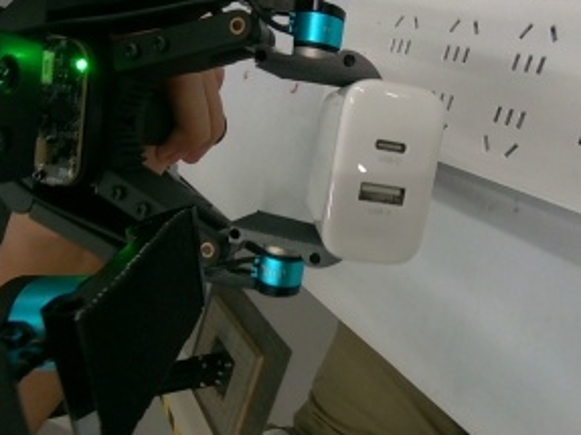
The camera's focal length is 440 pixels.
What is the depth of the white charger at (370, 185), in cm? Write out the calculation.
True size ≈ 4.7 cm
Edges: (357, 260), (389, 81)
Apparent size = sqrt((389 - 357)^2 + (260 - 81)^2) = 182 px
Distance = focal length * true size / apparent size = 440 * 4.7 / 182 = 11.4 cm
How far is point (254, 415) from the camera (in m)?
1.607
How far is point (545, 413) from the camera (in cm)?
20.6
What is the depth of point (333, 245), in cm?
11.6
